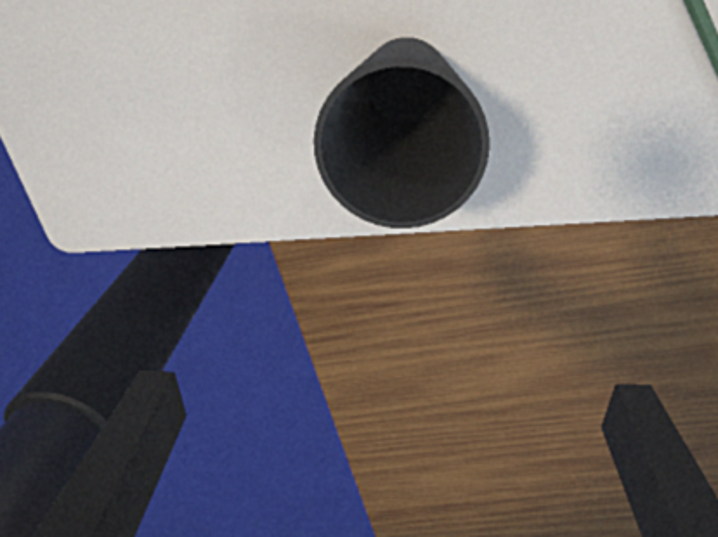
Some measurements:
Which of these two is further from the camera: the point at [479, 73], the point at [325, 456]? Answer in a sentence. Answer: Of the point at [479, 73] and the point at [325, 456], the camera is farther from the point at [325, 456].
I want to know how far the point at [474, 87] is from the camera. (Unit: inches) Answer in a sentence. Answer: The camera depth at the point at [474, 87] is 12.1 inches.
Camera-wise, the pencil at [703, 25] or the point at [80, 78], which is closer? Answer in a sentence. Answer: When the pencil at [703, 25] and the point at [80, 78] are compared by distance to the camera, the closer is the pencil at [703, 25].
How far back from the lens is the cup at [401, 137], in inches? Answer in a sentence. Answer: The cup at [401, 137] is at a depth of 11.9 inches.
